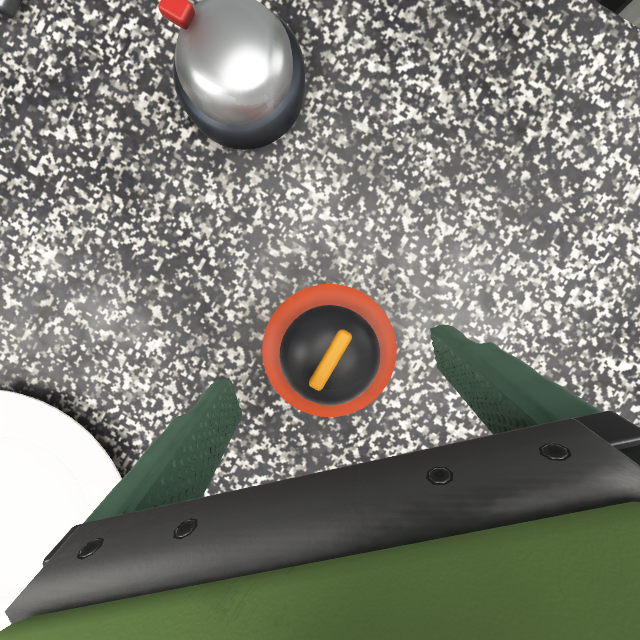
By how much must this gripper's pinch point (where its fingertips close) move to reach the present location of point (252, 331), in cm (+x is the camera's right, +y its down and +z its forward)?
(-7.0, -1.8, 12.8)

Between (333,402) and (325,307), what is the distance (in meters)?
0.068

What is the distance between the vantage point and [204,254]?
1.006 feet

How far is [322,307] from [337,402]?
6.8 cm

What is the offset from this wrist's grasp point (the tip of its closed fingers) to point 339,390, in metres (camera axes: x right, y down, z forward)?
(0.006, 0.019, 0.046)

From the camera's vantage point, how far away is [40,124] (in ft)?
0.985

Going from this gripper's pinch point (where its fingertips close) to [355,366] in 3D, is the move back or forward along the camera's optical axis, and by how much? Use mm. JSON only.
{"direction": "forward", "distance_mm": 43}

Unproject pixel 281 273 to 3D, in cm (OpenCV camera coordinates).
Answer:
(-3.5, -4.3, 30.7)

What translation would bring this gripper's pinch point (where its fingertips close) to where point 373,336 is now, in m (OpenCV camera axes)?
(0.031, -0.018, 0.052)

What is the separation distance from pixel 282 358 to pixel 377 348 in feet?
0.221

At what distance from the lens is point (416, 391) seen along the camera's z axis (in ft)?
1.027

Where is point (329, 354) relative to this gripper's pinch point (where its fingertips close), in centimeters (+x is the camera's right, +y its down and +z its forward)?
(-0.1, -0.7, 3.6)

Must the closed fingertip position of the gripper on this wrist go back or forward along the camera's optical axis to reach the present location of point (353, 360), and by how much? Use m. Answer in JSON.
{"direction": "forward", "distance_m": 0.043}

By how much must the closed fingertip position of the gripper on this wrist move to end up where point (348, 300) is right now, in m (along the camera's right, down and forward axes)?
(0.015, -0.044, 0.069)

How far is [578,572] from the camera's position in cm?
4.0

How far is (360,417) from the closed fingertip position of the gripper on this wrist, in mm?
149

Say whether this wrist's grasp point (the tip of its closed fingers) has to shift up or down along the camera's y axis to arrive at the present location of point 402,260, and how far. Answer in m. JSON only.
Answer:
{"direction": "up", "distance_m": 0.083}

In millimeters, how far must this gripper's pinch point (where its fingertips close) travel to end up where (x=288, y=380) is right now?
64

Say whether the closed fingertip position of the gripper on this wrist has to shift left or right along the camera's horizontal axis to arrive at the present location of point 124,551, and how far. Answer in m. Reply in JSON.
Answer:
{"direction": "left", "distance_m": 0.045}

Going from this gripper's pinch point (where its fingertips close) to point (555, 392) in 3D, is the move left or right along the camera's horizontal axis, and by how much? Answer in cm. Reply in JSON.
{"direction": "right", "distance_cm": 5.9}
